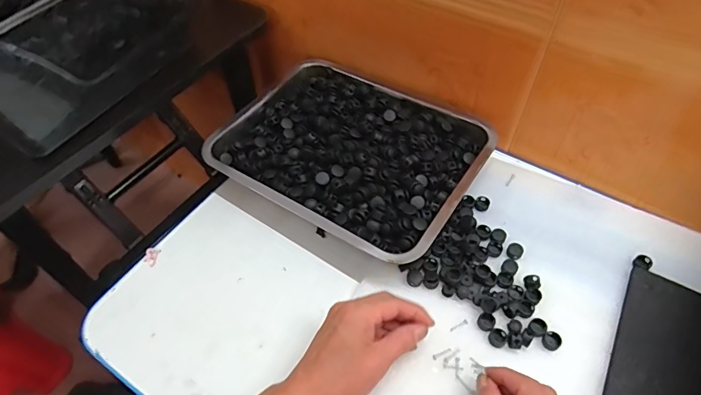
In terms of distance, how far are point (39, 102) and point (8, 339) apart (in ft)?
2.515

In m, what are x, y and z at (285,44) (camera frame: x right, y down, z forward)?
(-0.104, -0.245, 0.725)

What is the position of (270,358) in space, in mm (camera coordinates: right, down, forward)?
(-80, 162, 459)

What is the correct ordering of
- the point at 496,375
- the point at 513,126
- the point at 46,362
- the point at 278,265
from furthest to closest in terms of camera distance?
the point at 46,362 > the point at 513,126 > the point at 278,265 > the point at 496,375

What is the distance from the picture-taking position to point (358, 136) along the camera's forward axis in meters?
0.581

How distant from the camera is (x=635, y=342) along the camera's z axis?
0.445m

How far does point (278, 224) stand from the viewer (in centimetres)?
55.6

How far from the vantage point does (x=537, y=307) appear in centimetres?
47.0

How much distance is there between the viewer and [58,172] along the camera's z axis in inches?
19.47

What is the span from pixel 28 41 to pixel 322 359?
20.07 inches

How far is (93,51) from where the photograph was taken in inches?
18.99

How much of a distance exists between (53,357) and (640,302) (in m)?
1.198

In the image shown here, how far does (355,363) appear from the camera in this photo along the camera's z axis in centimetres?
38.4

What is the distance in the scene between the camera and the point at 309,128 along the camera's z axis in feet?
1.950

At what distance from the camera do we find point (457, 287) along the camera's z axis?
47.9cm

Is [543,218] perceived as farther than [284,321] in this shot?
Yes

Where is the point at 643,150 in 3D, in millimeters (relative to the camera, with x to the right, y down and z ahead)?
(321, -51, 498)

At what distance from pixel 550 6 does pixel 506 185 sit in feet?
0.691

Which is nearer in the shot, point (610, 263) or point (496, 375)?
point (496, 375)

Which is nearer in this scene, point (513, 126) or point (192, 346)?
point (192, 346)

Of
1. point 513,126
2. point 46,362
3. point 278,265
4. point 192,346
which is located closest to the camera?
point 192,346

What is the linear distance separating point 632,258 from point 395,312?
0.288m

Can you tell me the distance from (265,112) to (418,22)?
0.770 ft
